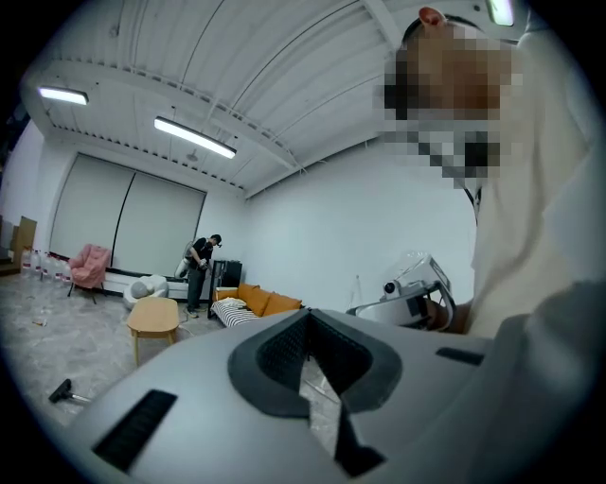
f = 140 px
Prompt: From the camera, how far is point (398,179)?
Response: 1.290 metres

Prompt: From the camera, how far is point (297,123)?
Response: 1.582 metres

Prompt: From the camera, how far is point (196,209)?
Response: 2.861 metres

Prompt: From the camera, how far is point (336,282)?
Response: 1.545 metres

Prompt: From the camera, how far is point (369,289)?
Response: 1.294 metres

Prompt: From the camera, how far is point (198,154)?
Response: 2.123 metres

